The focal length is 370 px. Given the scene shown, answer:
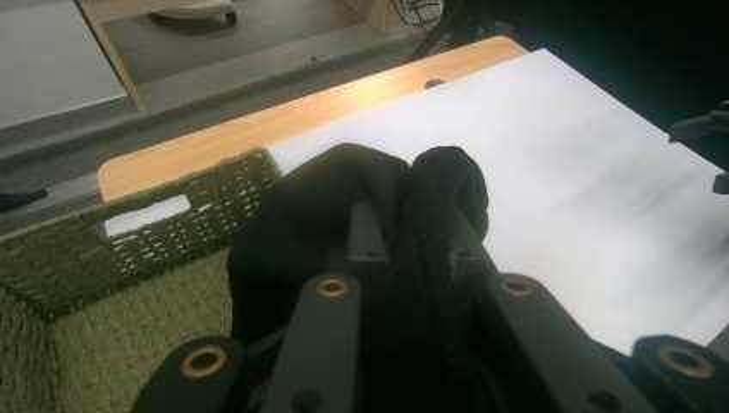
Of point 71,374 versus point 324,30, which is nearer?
point 71,374

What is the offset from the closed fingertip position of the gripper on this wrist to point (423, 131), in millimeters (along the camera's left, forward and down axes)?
(-81, 462, -123)

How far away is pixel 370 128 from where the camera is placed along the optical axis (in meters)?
0.571

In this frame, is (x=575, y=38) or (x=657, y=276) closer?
(x=657, y=276)

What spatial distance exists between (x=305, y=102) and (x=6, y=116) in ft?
4.082

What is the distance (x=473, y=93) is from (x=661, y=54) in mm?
924

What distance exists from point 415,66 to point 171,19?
1.650 metres

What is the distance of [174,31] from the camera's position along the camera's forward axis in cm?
174.9

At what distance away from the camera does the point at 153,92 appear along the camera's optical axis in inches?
58.94

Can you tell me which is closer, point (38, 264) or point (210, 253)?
point (38, 264)

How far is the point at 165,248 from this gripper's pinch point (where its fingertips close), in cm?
36.0

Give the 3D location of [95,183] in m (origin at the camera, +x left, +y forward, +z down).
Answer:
(0.877, 1.205, -0.076)

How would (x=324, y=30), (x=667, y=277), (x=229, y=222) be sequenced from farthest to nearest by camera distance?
(x=324, y=30) > (x=667, y=277) > (x=229, y=222)

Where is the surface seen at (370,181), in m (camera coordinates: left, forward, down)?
(-0.002, 0.116, -0.008)

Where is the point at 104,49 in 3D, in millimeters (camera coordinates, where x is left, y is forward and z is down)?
(872, 1236, -527)

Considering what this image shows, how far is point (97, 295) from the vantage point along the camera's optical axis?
1.256 ft

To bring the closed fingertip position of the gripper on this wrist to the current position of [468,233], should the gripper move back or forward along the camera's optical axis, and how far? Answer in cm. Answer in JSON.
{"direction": "back", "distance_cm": 2.0}

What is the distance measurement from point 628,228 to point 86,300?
0.650 metres

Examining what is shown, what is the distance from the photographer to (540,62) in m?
0.710

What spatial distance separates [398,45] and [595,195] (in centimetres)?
151.4

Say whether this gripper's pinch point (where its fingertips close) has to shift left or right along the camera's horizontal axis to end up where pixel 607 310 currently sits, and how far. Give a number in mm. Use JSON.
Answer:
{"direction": "right", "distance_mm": 268}

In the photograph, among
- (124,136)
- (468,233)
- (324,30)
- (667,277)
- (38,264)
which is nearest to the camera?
(468,233)

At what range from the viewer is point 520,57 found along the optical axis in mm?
715

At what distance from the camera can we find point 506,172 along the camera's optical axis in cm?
53.7

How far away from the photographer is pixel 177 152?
536 mm

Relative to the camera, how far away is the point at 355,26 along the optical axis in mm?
1890

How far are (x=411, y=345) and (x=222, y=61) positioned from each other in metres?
1.820
